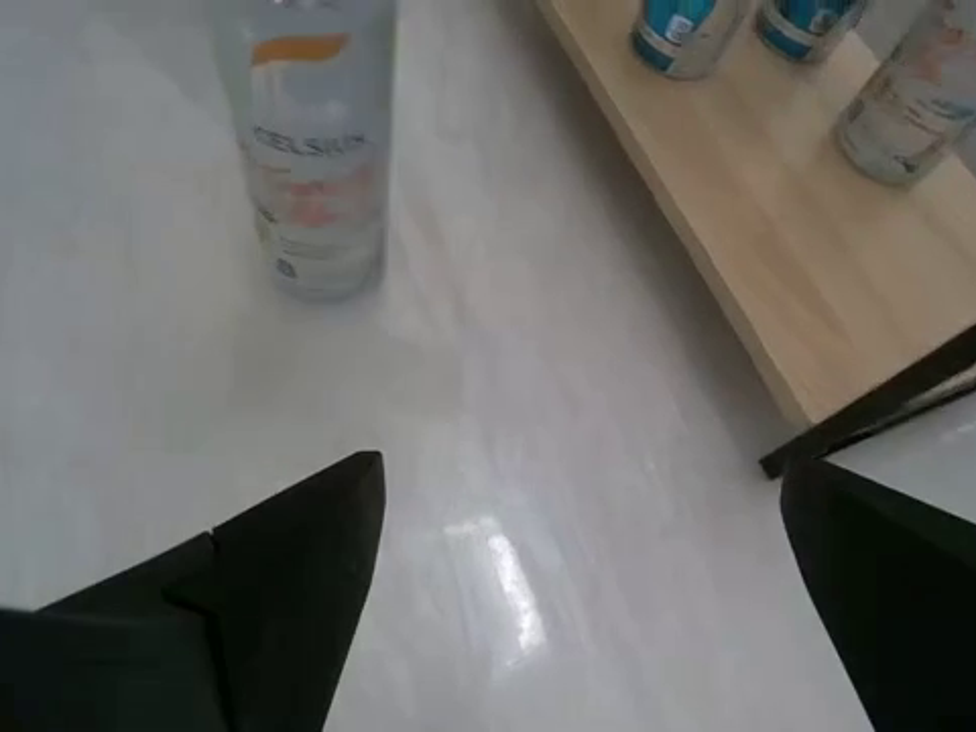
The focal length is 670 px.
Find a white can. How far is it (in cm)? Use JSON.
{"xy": [303, 49], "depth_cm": 19.5}
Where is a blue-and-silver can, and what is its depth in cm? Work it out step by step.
Position in the image: (665, 37)
Endpoints: (633, 39), (728, 39)
Span in pixels = 728 - 633 = 95 px
True span ≈ 5.0 cm
Distance = focal length × true span / span in pixels = 670 × 5.0 / 95 = 35.3 cm
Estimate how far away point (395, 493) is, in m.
0.278
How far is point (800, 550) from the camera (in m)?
0.101
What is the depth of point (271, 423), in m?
0.279
